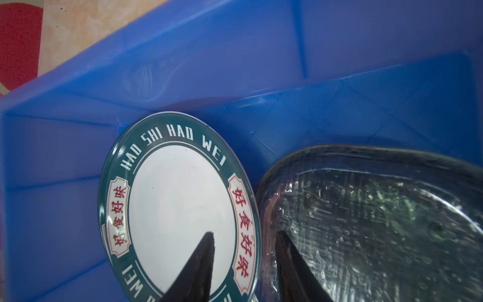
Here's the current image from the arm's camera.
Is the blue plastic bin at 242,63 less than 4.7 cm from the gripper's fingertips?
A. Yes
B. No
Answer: B
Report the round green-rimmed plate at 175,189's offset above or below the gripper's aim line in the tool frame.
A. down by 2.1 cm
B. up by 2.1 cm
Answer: A
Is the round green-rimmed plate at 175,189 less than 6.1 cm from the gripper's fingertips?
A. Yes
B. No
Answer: B
